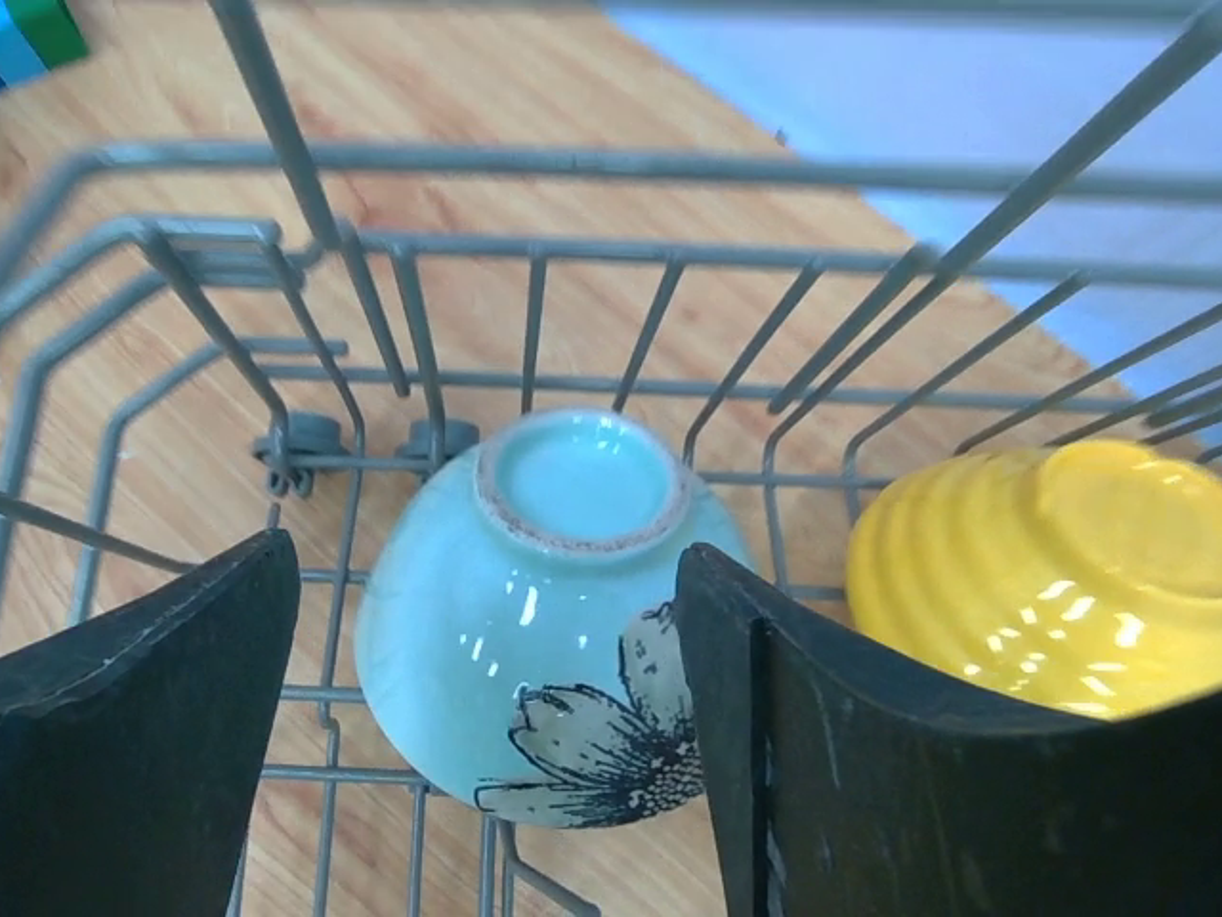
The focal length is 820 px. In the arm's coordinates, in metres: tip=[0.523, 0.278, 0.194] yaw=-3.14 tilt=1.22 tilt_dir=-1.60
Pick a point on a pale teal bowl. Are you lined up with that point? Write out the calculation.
Pale teal bowl: pixel (589, 749)
Where the gripper would land if lowered straight down: (475, 649)
Offset right in the picture ≈ 0.023 m
Offset up in the picture ≈ -0.034 m
Picture right, in the arm's axes = (cos(yaw), sin(yaw)) = (cos(-3.14), sin(-3.14)) = (-1.000, -0.002)
Picture up, in the arm's axes = (-sin(yaw), cos(yaw)) = (0.002, -1.000)
Move = offset right * picture right + offset up * picture up = 0.023 * (-1.000, -0.002) + (-0.034) * (0.002, -1.000) = (-0.023, 0.034) m
Target = tip + move = (0.523, 0.278) + (-0.023, 0.034) = (0.500, 0.312) m
Distance to move = sqrt((-0.023)^2 + 0.034^2) = 0.041 m
Lined up (within 0.02 m)? 0.041 >= 0.02, so no
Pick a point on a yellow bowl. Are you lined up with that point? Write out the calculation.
Yellow bowl: pixel (1062, 572)
Where the gripper would land if lowered straight down: (475, 649)
Offset right in the picture ≈ 0.140 m
Offset up in the picture ≈ 0.005 m
Picture right, in the arm's axes = (cos(yaw), sin(yaw)) = (cos(-3.14), sin(-3.14)) = (-1.000, -0.002)
Picture up, in the arm's axes = (-sin(yaw), cos(yaw)) = (0.002, -1.000)
Move = offset right * picture right + offset up * picture up = 0.140 * (-1.000, -0.002) + 0.005 * (0.002, -1.000) = (-0.140, -0.005) m
Target = tip + move = (0.523, 0.278) + (-0.140, -0.005) = (0.383, 0.273) m
Distance to move = sqrt((-0.140)^2 + (-0.005)^2) = 0.140 m
Lined up (within 0.02 m)? 0.140 >= 0.02, so no
